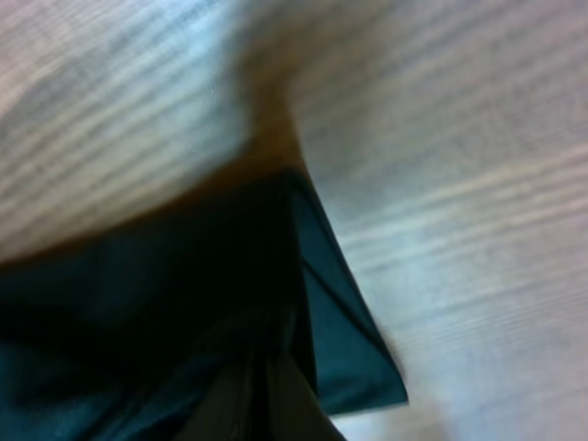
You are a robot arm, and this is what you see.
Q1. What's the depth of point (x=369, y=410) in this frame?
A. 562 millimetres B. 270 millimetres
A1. B. 270 millimetres

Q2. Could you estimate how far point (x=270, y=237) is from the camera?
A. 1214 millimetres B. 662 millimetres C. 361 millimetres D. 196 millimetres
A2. D. 196 millimetres

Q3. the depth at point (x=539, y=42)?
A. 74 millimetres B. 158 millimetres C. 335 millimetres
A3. B. 158 millimetres

